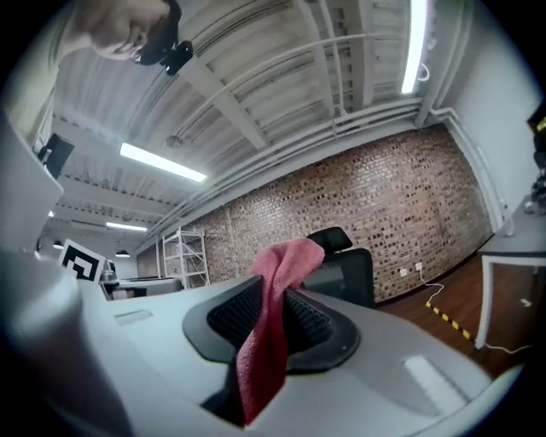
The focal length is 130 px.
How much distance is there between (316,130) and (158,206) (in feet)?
13.029

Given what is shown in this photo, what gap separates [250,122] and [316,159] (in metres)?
1.150

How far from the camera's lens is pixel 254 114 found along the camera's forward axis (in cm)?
151.8

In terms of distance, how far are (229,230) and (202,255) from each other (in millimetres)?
984

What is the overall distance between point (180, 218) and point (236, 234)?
7.548 feet

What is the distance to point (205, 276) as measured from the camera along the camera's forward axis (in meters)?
2.498

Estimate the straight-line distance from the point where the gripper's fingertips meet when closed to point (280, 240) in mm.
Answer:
1915

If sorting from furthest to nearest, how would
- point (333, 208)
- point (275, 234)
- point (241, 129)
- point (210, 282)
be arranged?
point (210, 282) > point (275, 234) > point (333, 208) > point (241, 129)

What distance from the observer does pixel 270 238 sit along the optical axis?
6.775ft

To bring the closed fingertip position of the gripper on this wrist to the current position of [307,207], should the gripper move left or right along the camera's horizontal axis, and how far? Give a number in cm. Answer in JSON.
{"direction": "right", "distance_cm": 51.2}

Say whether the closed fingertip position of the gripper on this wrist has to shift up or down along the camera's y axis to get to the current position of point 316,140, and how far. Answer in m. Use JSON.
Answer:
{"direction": "up", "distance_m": 1.120}

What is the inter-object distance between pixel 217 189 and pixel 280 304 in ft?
8.350

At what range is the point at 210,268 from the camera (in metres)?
2.539

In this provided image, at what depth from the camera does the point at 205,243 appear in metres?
2.718

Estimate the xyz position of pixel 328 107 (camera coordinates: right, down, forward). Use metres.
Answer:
(0.777, -1.533, 1.452)

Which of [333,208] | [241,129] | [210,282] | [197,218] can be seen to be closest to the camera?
[241,129]

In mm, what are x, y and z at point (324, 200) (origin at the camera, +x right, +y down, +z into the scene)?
(741, -212, 1802)

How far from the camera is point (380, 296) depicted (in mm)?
1233

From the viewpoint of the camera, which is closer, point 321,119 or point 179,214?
point 321,119

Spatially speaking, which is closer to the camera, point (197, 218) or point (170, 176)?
point (170, 176)

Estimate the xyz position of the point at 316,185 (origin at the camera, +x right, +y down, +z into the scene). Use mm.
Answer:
(658, -445, 1887)

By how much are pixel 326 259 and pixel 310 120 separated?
2063mm

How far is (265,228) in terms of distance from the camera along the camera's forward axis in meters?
2.129

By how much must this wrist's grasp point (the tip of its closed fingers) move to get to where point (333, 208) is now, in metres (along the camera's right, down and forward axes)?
(0.858, -0.138, 1.616)

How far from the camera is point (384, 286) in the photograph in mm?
1245

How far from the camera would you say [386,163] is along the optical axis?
146.9 cm

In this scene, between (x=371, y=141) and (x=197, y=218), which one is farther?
(x=197, y=218)
